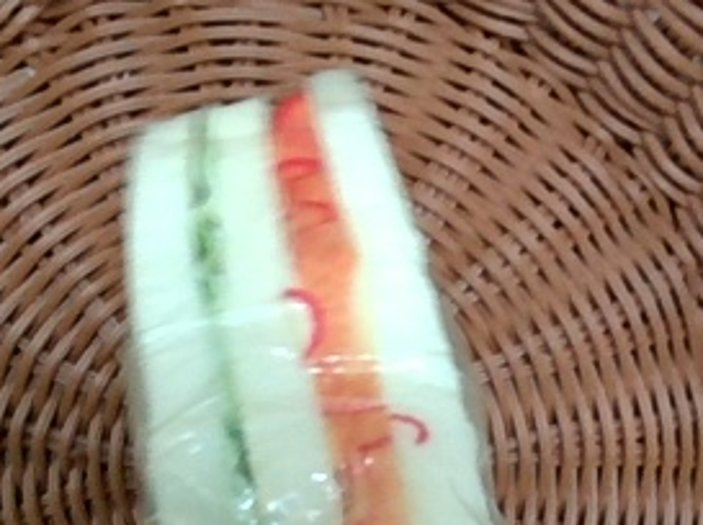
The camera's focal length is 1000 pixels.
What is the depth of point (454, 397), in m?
0.150
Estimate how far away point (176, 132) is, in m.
0.170
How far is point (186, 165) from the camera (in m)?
0.163
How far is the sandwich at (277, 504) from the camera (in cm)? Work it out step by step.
Real size ≈ 4.9 cm
Opposite edges: (147, 515), (489, 487)
Size in the image = sqrt((489 - 147)^2 + (515 - 487)^2) = 343 px
Distance = focal length * real size / size in the image = 1000 * 4.9 / 343 = 14.3 cm
